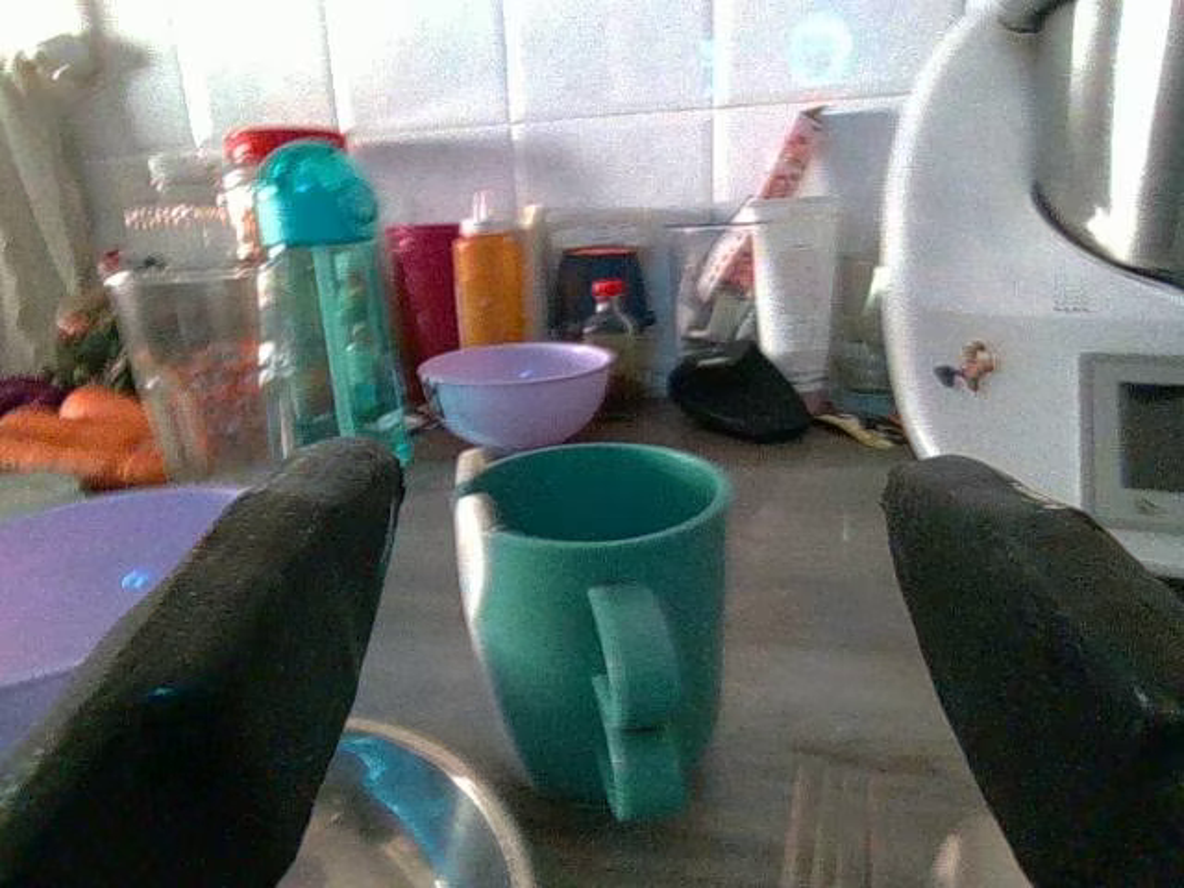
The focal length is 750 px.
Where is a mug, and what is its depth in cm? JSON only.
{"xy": [594, 620], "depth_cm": 18.7}
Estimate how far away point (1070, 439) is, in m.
0.331
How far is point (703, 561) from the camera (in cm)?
19.6
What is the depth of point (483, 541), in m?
0.195
